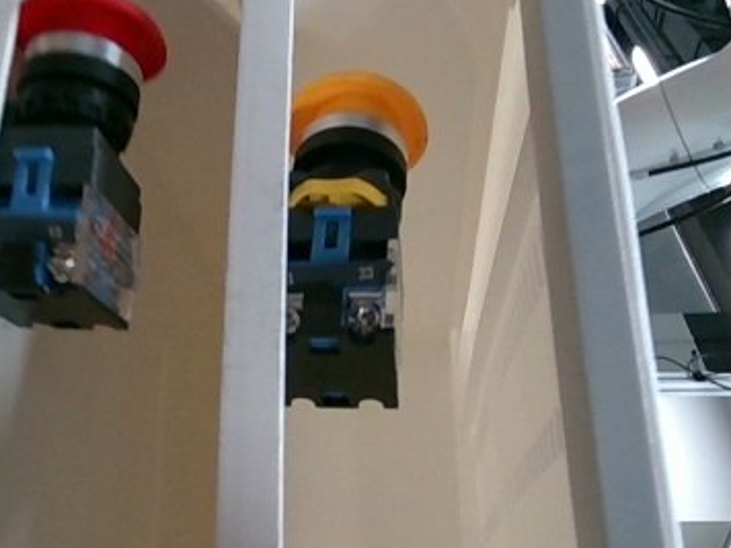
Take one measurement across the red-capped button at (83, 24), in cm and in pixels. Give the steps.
True size: about 3.4 cm
Edge pixels: (22, 10), (166, 43)
Apparent size = sqrt((166 - 22)^2 + (43 - 10)^2) = 148 px
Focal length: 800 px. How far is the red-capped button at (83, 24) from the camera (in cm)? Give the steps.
Depth = focal length * true size / apparent size = 800 * 3.4 / 148 = 18.4 cm
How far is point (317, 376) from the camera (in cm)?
17.5
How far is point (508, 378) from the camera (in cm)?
23.6
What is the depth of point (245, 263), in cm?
15.7
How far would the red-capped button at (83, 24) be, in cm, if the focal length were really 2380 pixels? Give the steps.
Depth = focal length * true size / apparent size = 2380 * 3.4 / 148 = 54.7 cm
